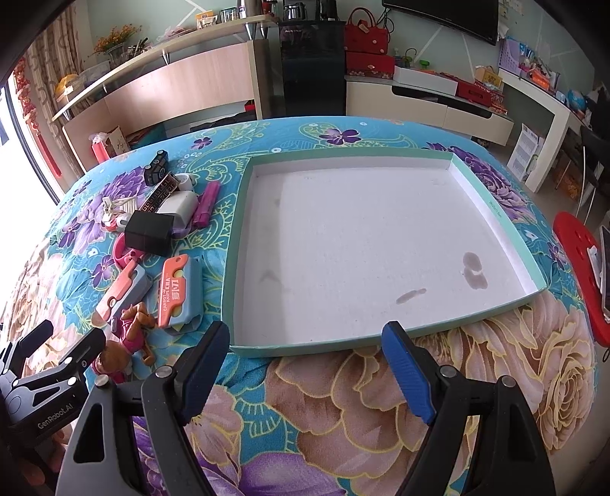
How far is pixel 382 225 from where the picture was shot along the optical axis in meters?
0.226

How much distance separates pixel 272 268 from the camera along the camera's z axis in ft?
0.672

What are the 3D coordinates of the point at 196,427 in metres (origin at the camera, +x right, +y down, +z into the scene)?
(-0.079, 0.122, 0.127)

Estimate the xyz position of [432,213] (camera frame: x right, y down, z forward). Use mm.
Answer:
(146, -55, 233)

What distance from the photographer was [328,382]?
5.82 inches

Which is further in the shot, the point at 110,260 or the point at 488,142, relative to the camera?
the point at 488,142

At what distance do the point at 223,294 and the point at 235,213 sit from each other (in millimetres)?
87

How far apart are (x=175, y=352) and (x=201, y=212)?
15.8cm

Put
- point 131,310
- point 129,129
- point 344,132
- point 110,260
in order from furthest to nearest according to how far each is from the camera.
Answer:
point 129,129, point 344,132, point 110,260, point 131,310

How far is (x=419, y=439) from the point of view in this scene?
0.373 feet

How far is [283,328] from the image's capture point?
0.173 m

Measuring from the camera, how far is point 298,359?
0.159 meters

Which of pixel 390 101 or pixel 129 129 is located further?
pixel 129 129

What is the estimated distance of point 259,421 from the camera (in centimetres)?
13.2

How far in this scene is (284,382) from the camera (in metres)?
0.149

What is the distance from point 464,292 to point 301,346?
0.154 metres

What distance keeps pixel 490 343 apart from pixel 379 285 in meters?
0.118

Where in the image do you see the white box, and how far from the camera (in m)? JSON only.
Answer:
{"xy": [180, 205], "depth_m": 0.240}
